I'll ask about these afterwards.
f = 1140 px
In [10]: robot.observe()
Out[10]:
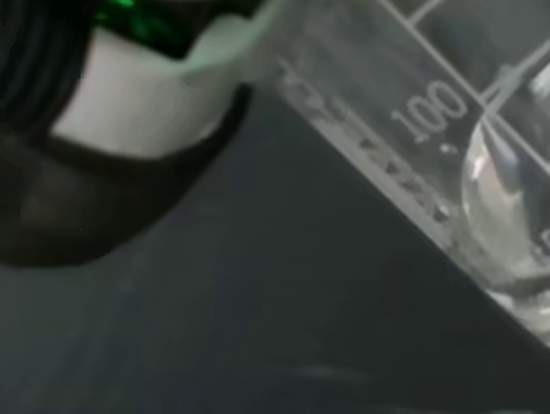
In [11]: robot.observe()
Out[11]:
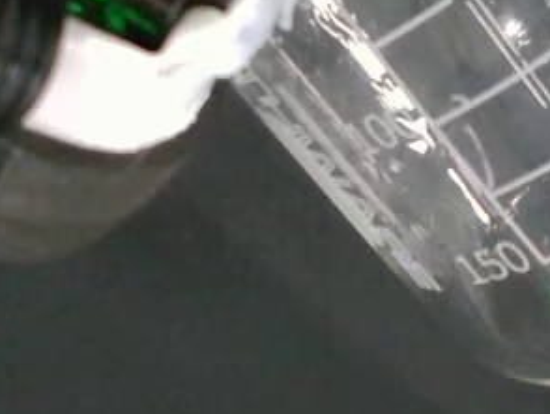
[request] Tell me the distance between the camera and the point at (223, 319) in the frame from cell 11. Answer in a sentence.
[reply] From where the picture was taken, the point at (223, 319) in the frame from cell 11 is about 27 cm away.
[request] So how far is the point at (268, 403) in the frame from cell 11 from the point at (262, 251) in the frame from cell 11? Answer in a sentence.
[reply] The distance from the point at (268, 403) in the frame from cell 11 to the point at (262, 251) in the frame from cell 11 is 4 cm.
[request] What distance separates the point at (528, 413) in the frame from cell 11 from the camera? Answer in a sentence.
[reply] Looking through the camera, the point at (528, 413) in the frame from cell 11 is about 33 cm away.
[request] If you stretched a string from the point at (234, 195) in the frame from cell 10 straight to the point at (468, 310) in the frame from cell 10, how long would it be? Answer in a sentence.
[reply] The segment joining the point at (234, 195) in the frame from cell 10 and the point at (468, 310) in the frame from cell 10 has a length of 21 cm.
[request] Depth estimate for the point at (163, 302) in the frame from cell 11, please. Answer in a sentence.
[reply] By my estimate, the point at (163, 302) in the frame from cell 11 is 26 cm from the camera.
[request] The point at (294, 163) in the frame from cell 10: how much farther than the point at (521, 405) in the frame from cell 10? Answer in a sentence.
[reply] How much farther the point at (294, 163) in the frame from cell 10 is than the point at (521, 405) in the frame from cell 10 from the camera: 23 cm.
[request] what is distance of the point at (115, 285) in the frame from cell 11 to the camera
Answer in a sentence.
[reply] Looking through the camera, the point at (115, 285) in the frame from cell 11 is about 26 cm away.
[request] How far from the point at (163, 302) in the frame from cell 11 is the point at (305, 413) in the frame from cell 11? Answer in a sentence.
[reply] distance from the point at (305, 413) in the frame from cell 11 to the point at (163, 302) in the frame from cell 11 is roughly 5 cm
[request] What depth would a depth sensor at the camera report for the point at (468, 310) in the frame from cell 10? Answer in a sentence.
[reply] The camera's distance to the point at (468, 310) in the frame from cell 10 comes out to 41 cm.
